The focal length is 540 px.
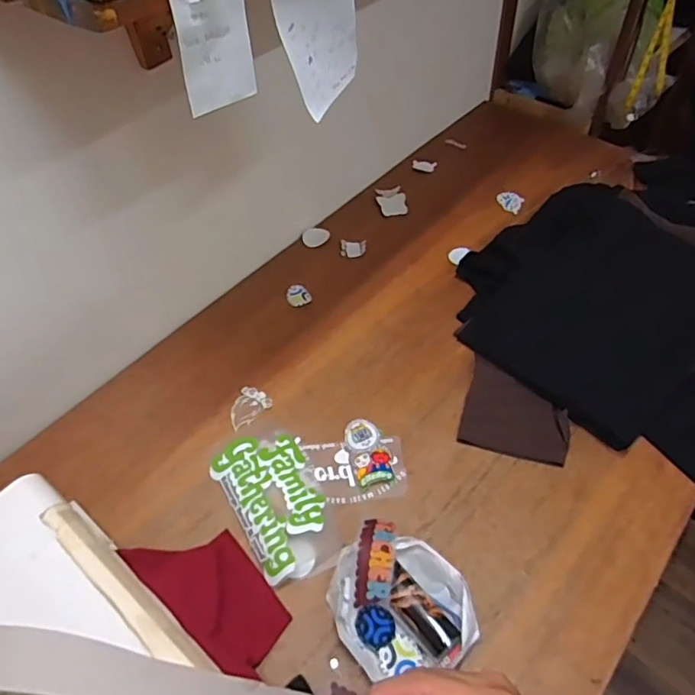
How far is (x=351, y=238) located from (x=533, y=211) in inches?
16.54

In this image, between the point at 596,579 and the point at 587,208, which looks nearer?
the point at 596,579

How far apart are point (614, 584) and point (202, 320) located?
2.821ft

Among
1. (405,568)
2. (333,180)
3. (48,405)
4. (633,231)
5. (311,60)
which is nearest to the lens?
(311,60)

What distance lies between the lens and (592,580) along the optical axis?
2.531 ft

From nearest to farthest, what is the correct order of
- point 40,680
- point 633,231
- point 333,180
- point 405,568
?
point 40,680
point 405,568
point 633,231
point 333,180

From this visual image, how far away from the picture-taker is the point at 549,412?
2.985 ft

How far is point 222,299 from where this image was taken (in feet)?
3.803

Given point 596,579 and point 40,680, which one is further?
point 596,579

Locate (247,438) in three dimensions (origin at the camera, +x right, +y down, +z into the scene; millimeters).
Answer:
(-169, 152, 910)

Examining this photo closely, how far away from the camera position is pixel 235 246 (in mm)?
1134

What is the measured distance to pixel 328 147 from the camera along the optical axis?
1.185m

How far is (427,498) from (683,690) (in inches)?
42.20

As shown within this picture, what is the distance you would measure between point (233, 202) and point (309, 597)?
739mm

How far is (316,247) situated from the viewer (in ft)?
4.015

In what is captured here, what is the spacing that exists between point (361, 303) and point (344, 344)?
11.3cm

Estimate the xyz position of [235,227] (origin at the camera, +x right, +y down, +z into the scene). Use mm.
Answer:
(-230, -246, 1112)

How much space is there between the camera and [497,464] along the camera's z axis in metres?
0.878

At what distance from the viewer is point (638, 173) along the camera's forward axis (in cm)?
133.2

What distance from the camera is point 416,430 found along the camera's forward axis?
2.987 ft

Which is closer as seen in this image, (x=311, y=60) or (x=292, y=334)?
(x=311, y=60)

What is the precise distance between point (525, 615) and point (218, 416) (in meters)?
0.577

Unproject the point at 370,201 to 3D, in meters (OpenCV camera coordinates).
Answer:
(0.055, -0.354, 1.309)
